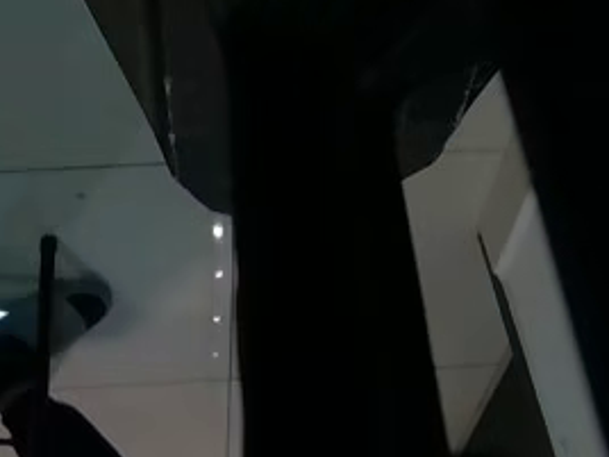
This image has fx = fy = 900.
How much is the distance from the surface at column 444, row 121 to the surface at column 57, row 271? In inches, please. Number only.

38.4

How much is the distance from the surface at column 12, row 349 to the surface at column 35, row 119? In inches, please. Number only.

11.2

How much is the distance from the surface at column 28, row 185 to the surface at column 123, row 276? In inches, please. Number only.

7.2

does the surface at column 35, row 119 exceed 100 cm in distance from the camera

No.

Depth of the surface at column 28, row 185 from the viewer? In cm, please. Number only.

91.1

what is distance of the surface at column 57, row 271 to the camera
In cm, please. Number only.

101.9

